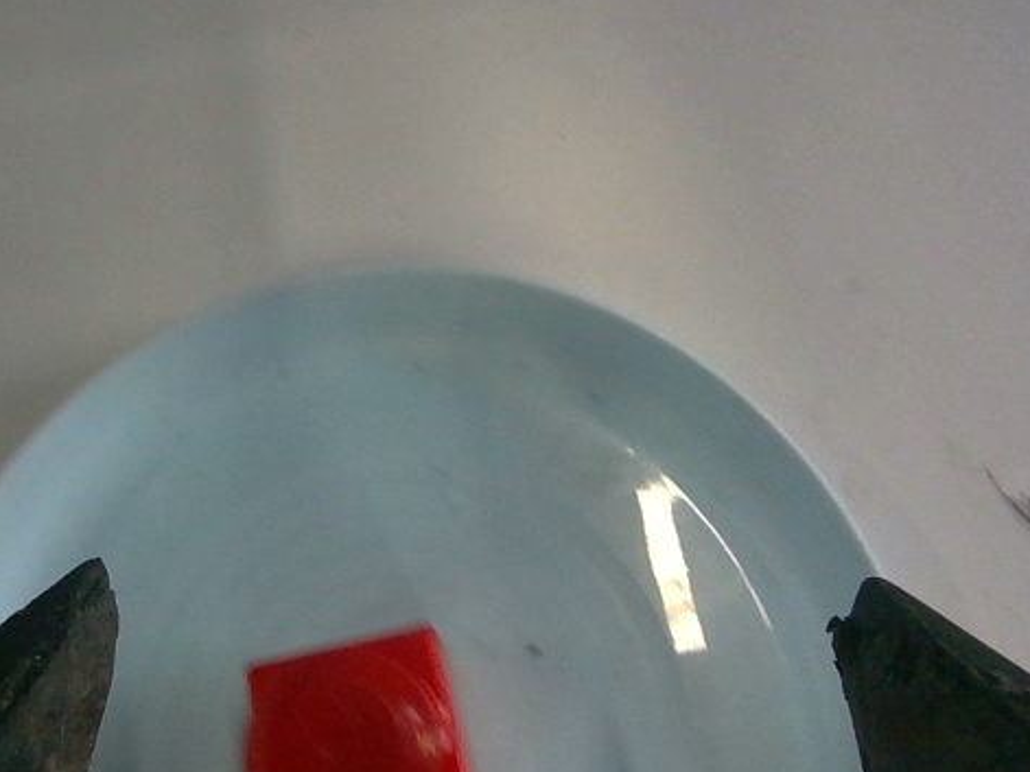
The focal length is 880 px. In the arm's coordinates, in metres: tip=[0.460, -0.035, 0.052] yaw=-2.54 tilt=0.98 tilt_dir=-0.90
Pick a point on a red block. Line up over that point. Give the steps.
Red block: at (355, 744)
Going straight down, the gripper lands at: (487, 684)
Offset right in the image ≈ -0.017 m
Offset up in the image ≈ -0.015 m
Image right, in the arm's axes = (cos(yaw), sin(yaw)) = (cos(-2.54), sin(-2.54)) = (-0.824, -0.566)
Image up, in the arm's axes = (-sin(yaw), cos(yaw)) = (0.566, -0.824)
Move = offset right × image right + offset up × image up = -0.017 × (-0.824, -0.566) + (-0.015) × (0.566, -0.824) = (0.006, 0.022) m
Target = tip + move = (0.460, -0.035) + (0.006, 0.022) = (0.466, -0.013) m
Length of the move = √(0.006² + 0.022²) = 0.023 m
Lined up before the move (within 0.02 m)? 0.023 ≥ 0.02, so no
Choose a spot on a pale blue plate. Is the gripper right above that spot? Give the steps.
Pale blue plate: at (558, 442)
Going straight down, the gripper lands at: (487, 684)
Offset right in the image ≈ 0.017 m
Offset up in the image ≈ 0.049 m
Image right, in the arm's axes = (cos(yaw), sin(yaw)) = (cos(-2.54), sin(-2.54)) = (-0.824, -0.566)
Image up, in the arm's axes = (-sin(yaw), cos(yaw)) = (0.566, -0.824)
Move = offset right × image right + offset up × image up = 0.017 × (-0.824, -0.566) + 0.049 × (0.566, -0.824) = (0.014, -0.050) m
Target = tip + move = (0.460, -0.035) + (0.014, -0.050) = (0.474, -0.085) m
Length of the move = √(0.014² + (-0.050)²) = 0.052 m
Lined up (within 0.02 m)? 0.052 ≥ 0.02, so no
